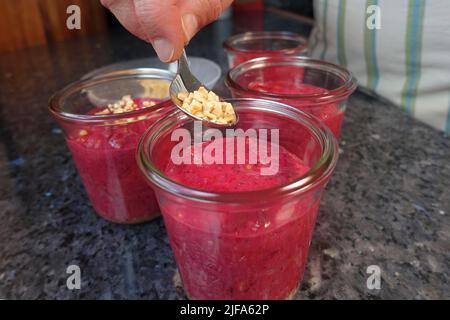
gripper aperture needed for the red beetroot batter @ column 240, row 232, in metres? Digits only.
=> 0.073
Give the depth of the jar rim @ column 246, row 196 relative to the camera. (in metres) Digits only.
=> 0.246
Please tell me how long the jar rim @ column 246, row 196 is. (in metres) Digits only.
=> 0.088
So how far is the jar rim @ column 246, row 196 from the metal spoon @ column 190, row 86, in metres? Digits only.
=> 0.097
